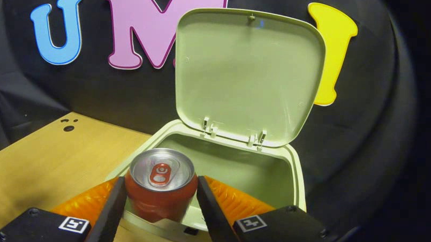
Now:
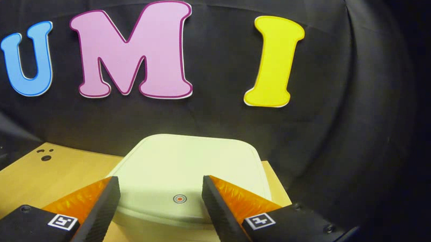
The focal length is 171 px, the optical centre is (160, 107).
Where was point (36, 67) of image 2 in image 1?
[65, 36]
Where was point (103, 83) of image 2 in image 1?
[134, 54]
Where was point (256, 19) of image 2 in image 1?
[310, 4]
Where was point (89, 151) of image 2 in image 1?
[114, 125]
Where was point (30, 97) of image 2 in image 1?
[58, 65]
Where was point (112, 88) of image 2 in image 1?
[143, 60]
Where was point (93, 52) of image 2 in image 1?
[126, 21]
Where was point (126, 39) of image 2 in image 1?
[162, 9]
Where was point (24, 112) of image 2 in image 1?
[52, 81]
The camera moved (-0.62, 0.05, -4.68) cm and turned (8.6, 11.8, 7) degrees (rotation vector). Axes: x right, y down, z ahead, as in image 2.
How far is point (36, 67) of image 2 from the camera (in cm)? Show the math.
Same point in image 1: (65, 36)
Lens distortion: too large to triangulate
Depth ≈ 47.6 cm
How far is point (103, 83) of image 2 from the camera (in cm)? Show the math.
Same point in image 1: (134, 54)
Lens distortion: too large to triangulate
Depth ≈ 48.7 cm
